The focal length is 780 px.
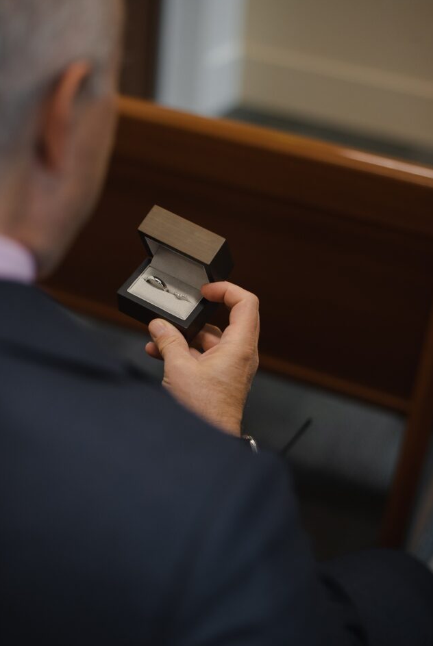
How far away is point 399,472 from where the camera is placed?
1.31 meters

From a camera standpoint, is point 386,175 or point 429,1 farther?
point 429,1

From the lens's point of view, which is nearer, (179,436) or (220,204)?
(179,436)

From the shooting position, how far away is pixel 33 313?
478mm

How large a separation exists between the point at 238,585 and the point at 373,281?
86 centimetres

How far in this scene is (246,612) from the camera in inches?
18.3

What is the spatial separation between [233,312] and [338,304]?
67 cm

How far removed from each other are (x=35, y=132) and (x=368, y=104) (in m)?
2.56

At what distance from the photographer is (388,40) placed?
8.83ft

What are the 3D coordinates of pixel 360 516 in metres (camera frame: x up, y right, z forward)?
(-0.35, 0.26, 1.40)

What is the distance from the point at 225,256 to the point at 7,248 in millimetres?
192

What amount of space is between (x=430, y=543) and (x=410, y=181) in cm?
53

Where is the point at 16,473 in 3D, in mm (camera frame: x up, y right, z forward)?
(-85, -113, 442)

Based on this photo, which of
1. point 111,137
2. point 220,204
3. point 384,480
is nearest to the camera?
point 111,137

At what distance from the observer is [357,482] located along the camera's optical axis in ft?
4.79

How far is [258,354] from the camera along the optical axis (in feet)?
2.33

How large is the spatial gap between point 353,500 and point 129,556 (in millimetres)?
1044

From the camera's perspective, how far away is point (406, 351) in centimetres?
133

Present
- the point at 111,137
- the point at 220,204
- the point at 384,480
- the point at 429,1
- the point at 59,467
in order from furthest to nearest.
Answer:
the point at 429,1
the point at 384,480
the point at 220,204
the point at 111,137
the point at 59,467

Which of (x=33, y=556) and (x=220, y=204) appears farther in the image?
(x=220, y=204)

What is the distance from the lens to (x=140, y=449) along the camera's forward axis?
0.45 metres

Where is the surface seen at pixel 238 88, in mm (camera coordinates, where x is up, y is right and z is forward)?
(911, 84, 3015)

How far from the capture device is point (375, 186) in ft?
3.86
